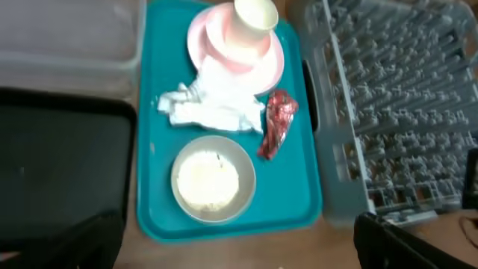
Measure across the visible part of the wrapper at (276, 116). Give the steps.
Actual span ≈ 13.1 cm
Edge pixels: (260, 156), (287, 92)
Span in pixels = sqrt((287 - 260)^2 + (156 - 92)^2) = 69 px
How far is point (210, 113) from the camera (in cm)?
38.6
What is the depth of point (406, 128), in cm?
53.9
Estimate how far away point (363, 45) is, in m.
0.561
